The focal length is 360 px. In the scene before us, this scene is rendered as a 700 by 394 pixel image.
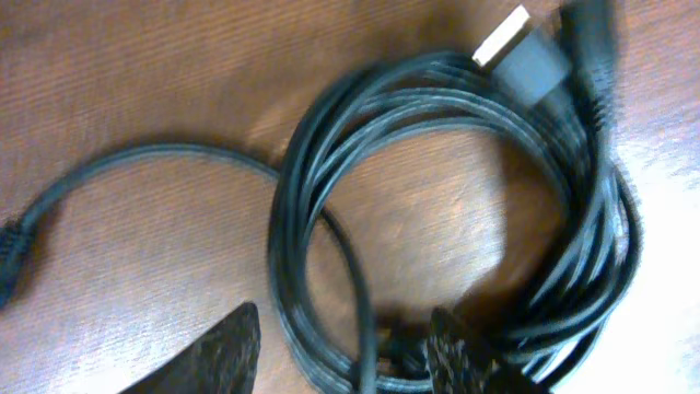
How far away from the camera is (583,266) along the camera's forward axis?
13.2cm

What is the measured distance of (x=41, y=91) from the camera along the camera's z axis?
131mm

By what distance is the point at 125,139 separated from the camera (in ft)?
0.44

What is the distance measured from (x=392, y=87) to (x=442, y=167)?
0.122 feet

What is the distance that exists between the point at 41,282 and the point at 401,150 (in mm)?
152

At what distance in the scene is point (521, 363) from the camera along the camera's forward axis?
0.14m

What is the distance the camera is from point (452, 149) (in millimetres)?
139

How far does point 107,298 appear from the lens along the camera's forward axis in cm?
14.2

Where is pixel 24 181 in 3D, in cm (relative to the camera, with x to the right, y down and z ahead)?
(-12.5, -0.6, 13.4)

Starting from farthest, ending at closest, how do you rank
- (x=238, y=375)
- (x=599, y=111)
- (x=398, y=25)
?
(x=398, y=25) → (x=599, y=111) → (x=238, y=375)

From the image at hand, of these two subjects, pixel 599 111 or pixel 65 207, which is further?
pixel 65 207

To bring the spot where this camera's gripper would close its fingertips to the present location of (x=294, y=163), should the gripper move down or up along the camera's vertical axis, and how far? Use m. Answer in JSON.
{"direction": "up", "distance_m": 0.045}

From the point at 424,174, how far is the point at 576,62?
61 millimetres

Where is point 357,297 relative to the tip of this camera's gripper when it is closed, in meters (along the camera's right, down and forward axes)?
(0.003, 0.006, 0.047)

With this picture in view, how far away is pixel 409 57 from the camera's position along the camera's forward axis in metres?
0.12

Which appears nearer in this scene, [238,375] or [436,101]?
[238,375]

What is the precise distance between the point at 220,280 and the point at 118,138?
0.219 ft

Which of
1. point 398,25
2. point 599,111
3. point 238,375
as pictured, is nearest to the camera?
point 238,375

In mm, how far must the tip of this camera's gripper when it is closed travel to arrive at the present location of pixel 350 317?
54

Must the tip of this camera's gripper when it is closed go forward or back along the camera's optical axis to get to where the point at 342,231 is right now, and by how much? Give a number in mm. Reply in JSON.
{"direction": "forward", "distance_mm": 44}

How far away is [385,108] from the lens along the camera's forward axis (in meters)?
0.13

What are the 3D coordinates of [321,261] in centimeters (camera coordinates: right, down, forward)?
(-1.2, 2.5, 14.3)

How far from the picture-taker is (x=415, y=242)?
143mm

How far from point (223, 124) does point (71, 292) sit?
0.301 feet

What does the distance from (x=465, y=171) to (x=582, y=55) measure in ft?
0.17

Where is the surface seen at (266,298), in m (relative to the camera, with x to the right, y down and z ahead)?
(-0.034, 0.041, 0.144)
